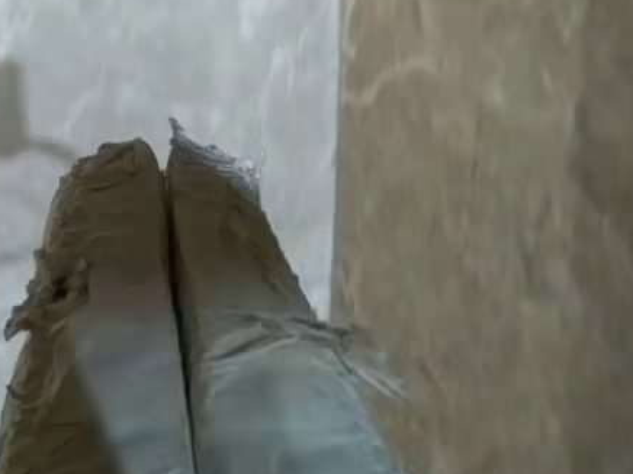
- Say the depth of point (340, 55). Measure in inches. Tell me briefly.
- The depth of point (340, 55) is 26.5 in.
- Find the depth of point (378, 290). Measure in inches. Tell me briefly.
- Point (378, 290) is at a depth of 28.0 in.
- Range to point (580, 176), in inches? Tell me briefly.
- Point (580, 176) is at a depth of 19.8 in.
- the depth at point (28, 181), in inches? Tell me briefly.
- Seen from the camera, point (28, 181) lies at a depth of 23.2 in.
